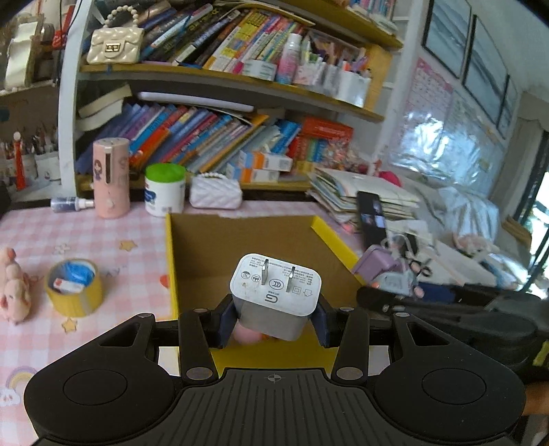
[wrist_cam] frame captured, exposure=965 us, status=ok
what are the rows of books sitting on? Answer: the books are on the shelves behind the table.
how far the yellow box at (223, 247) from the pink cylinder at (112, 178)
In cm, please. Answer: 28.1
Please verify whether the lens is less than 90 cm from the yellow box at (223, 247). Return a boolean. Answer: true
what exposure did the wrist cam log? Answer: it logged an exposure of 965 us.
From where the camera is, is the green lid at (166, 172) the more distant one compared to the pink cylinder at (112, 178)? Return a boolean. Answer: true
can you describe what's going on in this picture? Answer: a black gripper is reaching over a table with a pale star-patterned covering, with a round whitish object that has a metal handle between its fingers. an open yellow box sits just beyond it, with a few small items around. behind that are shelves packed with books, and there's a cluttered surface off to the right.
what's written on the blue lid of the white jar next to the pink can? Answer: the lid on that white jar is green, not blue, and i can't make out any writing on it.
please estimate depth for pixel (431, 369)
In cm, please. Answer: 5.5
